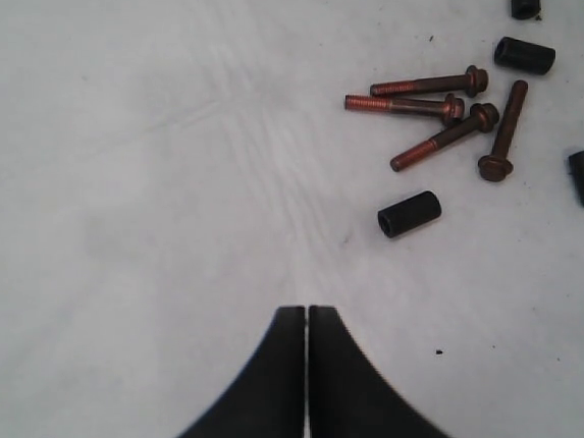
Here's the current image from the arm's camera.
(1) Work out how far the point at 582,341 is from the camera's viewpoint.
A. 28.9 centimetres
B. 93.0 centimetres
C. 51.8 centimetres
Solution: A.
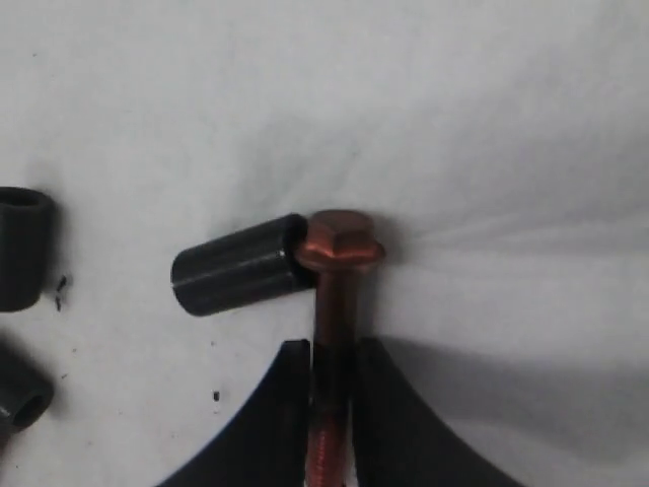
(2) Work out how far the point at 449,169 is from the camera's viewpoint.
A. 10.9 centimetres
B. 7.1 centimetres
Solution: A.
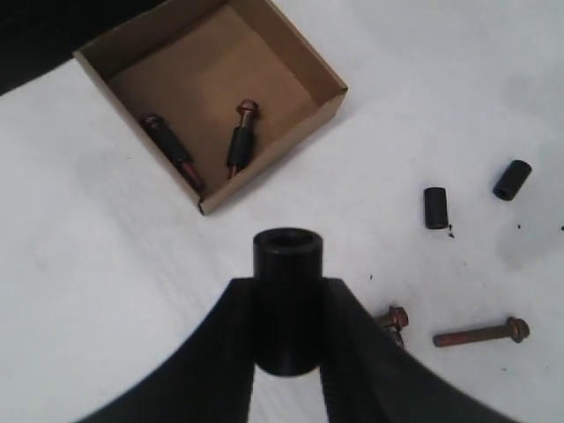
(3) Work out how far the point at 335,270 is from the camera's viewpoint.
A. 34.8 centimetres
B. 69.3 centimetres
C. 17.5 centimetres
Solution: A.
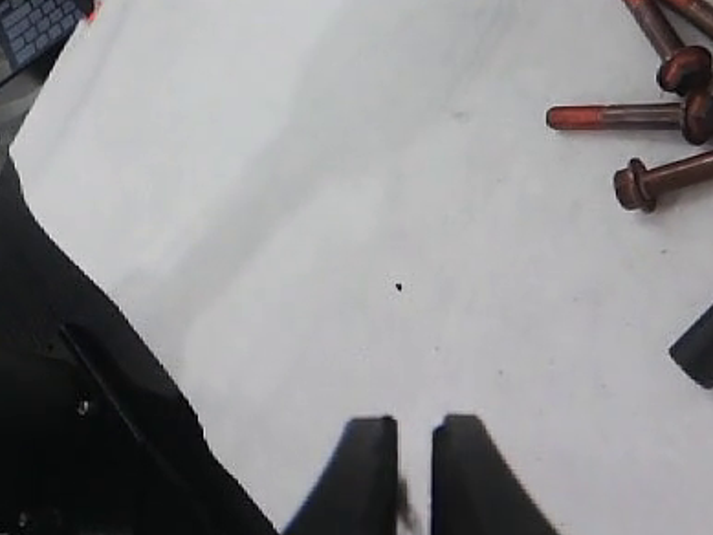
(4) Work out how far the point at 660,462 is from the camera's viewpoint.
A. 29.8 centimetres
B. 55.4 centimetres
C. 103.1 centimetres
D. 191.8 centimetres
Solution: A.
